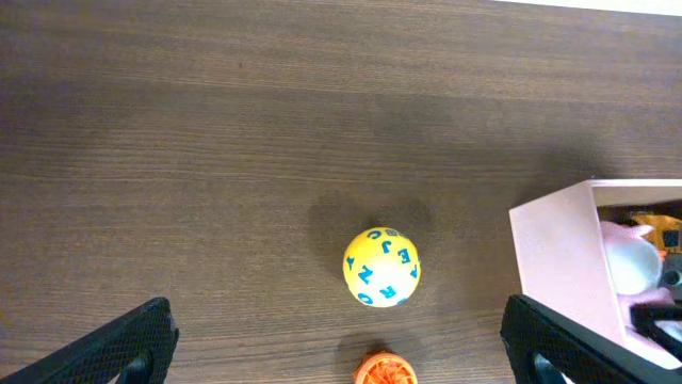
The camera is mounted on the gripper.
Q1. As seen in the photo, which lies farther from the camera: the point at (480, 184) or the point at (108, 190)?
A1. The point at (480, 184).

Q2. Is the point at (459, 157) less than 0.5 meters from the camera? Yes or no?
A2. Yes.

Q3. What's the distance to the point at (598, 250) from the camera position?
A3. 0.255 meters.

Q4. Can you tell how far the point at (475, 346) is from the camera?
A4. 0.326 meters.

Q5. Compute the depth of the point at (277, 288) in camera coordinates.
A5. 0.317 meters.

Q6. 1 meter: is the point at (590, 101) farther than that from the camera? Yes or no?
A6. No.

